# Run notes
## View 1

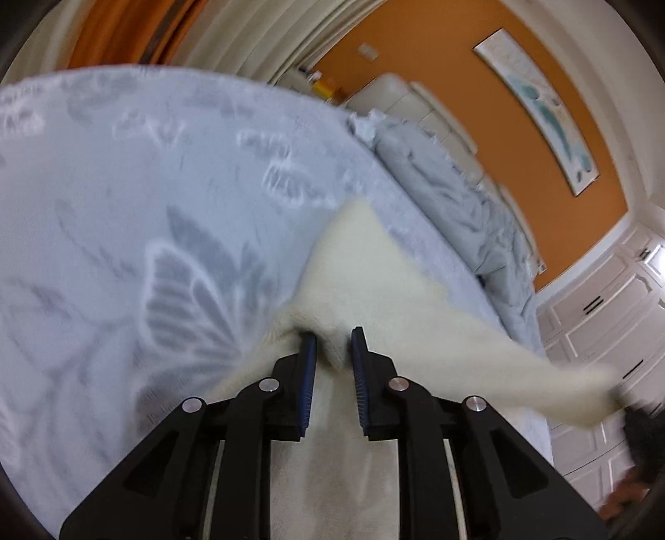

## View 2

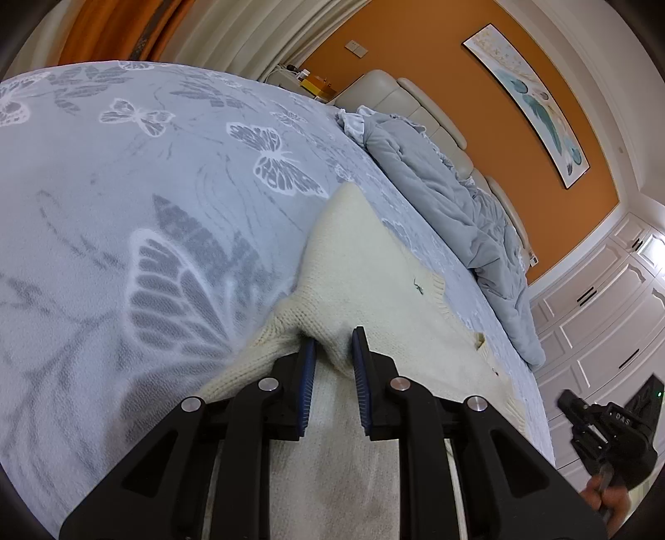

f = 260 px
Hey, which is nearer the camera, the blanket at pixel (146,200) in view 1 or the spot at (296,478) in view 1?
The spot at (296,478) in view 1.

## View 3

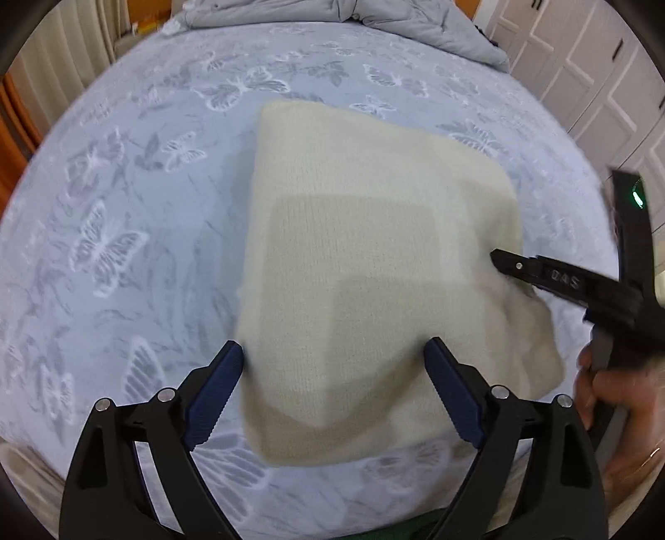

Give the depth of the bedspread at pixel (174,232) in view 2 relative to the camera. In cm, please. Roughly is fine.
10 centimeters.

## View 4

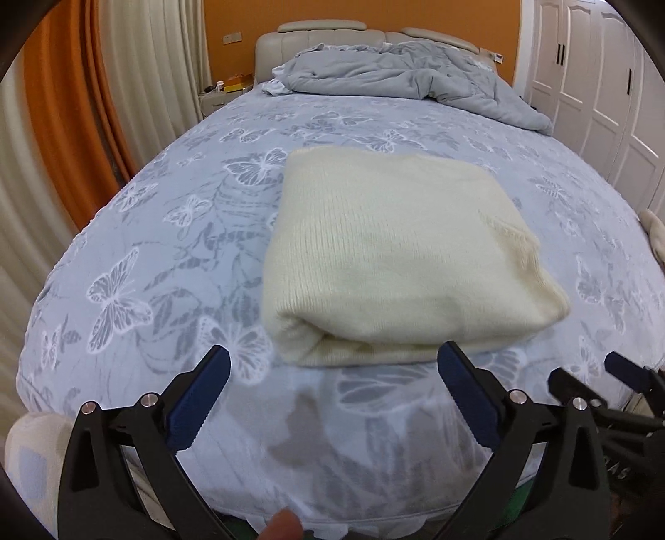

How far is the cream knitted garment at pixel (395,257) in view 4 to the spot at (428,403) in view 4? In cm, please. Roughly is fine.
10 centimeters.

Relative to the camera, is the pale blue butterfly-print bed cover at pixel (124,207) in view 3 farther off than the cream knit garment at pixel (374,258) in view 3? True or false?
True.

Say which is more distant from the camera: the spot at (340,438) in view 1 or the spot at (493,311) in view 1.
The spot at (493,311) in view 1.

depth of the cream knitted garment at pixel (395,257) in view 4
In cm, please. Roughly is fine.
15 centimeters.

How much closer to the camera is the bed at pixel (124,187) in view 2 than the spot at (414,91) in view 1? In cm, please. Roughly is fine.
117 centimeters.

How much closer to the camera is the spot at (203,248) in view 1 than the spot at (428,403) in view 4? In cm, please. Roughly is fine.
3 centimeters.

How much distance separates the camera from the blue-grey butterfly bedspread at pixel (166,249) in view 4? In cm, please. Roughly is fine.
25 centimeters.

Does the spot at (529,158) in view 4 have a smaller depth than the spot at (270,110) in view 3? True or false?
False.

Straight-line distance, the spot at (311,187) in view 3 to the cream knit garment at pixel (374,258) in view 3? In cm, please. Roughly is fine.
6 centimeters.

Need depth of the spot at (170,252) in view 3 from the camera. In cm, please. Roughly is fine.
19 centimeters.

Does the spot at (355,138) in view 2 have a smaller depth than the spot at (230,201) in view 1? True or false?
False.

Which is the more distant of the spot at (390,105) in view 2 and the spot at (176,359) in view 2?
The spot at (390,105) in view 2.

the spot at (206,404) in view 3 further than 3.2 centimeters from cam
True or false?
True.

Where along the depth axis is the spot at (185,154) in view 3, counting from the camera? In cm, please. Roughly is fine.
24 centimeters.

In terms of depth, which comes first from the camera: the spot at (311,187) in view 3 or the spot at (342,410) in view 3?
The spot at (342,410) in view 3.

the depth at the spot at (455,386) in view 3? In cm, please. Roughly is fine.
8 centimeters.

